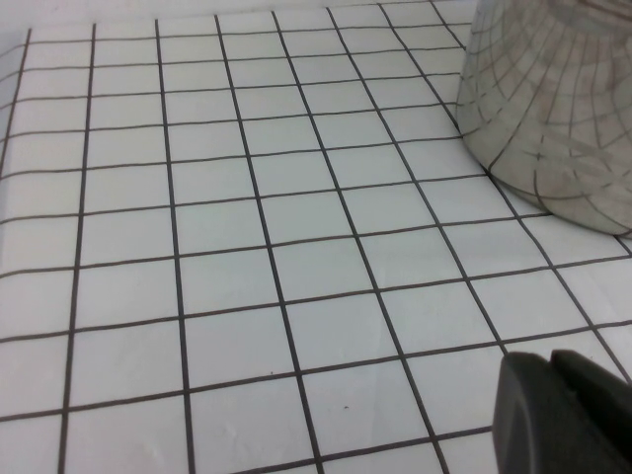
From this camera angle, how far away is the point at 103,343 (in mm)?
249

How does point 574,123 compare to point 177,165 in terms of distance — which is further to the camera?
point 177,165

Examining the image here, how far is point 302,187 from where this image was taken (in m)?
0.327

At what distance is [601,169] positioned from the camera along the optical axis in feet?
0.935

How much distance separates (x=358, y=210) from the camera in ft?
1.033

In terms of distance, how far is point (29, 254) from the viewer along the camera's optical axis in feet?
0.924

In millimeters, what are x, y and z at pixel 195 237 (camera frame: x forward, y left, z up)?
(295, 58, 4)

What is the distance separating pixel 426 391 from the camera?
9.50 inches

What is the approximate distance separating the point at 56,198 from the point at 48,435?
13.5cm

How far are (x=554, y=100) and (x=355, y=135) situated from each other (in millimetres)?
119

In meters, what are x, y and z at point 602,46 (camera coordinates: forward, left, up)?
(0.254, -0.123, 0.084)

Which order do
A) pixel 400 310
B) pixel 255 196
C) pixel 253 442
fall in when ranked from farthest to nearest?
1. pixel 255 196
2. pixel 400 310
3. pixel 253 442

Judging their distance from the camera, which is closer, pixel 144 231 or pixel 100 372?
pixel 100 372

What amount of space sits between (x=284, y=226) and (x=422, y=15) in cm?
26.8

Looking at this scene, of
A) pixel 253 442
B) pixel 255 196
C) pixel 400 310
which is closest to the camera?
pixel 253 442

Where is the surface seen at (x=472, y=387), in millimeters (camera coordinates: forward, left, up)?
(244, -65, -58)

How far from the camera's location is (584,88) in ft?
0.881

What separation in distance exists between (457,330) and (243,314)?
9.5 cm

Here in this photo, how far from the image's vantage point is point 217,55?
1.391 ft

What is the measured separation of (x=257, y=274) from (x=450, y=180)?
0.422 ft

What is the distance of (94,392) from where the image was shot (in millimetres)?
233

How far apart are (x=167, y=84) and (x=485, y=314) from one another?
0.834ft
